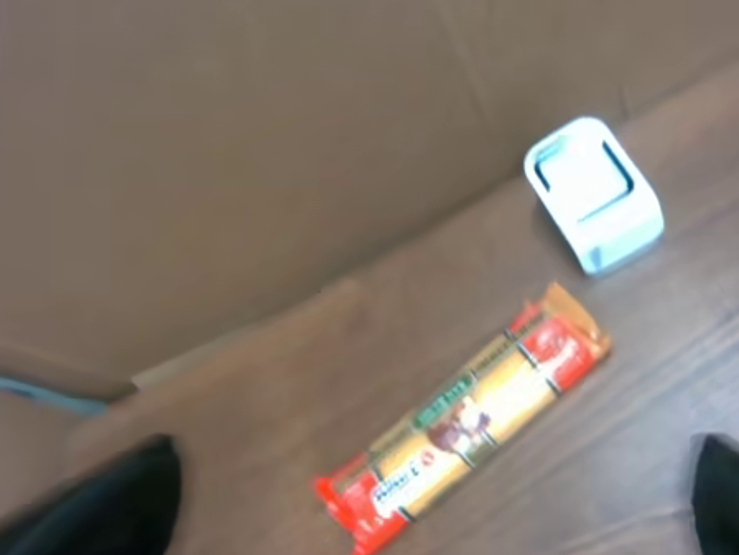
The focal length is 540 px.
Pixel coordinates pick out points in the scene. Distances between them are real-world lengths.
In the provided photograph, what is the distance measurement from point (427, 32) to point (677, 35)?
10.64 inches

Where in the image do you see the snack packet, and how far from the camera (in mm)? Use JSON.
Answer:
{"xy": [460, 422], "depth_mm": 510}

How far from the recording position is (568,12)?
0.47 meters

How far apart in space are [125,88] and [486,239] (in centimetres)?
38.1

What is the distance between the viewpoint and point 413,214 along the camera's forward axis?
643 mm

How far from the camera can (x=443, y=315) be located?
59.4 centimetres

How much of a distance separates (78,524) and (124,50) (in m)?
0.43

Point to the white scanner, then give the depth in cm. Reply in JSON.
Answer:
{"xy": [594, 191], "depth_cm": 48.5}

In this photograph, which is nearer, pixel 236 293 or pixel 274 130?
pixel 274 130

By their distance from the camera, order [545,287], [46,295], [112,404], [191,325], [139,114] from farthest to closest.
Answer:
[112,404]
[191,325]
[46,295]
[545,287]
[139,114]

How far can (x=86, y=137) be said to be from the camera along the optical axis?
0.48 meters

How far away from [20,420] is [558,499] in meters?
0.75

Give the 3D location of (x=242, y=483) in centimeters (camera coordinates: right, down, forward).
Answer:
(-14.3, 23.6, 63.0)

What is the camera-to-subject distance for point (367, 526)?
51.0cm

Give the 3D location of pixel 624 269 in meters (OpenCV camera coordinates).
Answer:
(0.256, -0.008, 0.511)

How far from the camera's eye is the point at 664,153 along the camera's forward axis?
0.54 m

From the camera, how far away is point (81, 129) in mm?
474

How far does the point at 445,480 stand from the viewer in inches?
19.72

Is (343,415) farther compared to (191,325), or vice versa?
(191,325)
